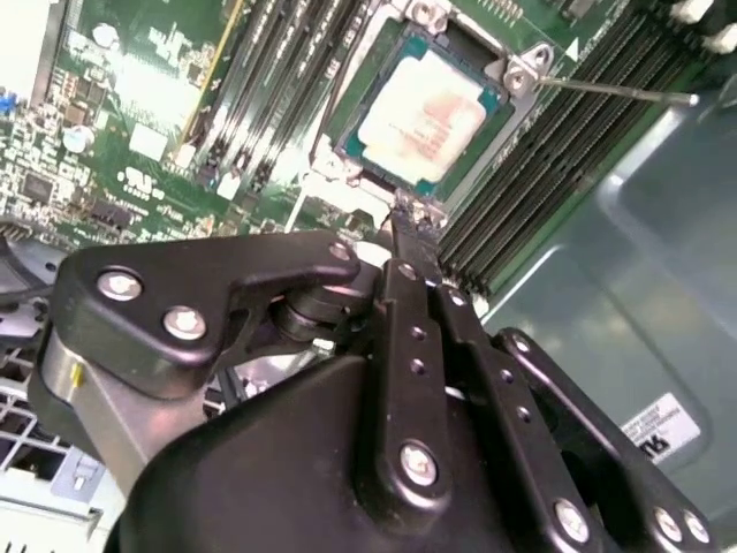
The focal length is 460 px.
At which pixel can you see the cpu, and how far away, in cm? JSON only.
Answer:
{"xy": [424, 112], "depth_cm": 18.6}

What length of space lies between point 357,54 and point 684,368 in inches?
6.37

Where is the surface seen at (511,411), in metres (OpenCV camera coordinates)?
(0.026, 0.025, 0.083)

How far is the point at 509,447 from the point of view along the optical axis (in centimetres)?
7.5

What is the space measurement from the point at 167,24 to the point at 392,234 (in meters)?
0.119

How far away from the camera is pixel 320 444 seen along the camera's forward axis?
6.7 cm

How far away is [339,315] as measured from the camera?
0.111m

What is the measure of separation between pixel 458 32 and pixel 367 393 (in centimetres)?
15.4

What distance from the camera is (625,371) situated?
0.166 m

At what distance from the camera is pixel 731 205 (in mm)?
160

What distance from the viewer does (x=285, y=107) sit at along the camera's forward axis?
18.7cm

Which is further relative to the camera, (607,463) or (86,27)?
(86,27)

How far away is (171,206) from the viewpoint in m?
0.213

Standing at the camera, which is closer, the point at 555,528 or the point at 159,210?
the point at 555,528

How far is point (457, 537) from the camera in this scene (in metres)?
0.063

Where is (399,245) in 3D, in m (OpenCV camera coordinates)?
(0.010, -0.009, 0.140)

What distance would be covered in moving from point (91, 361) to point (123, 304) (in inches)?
0.42

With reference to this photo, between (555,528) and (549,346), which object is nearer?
(555,528)
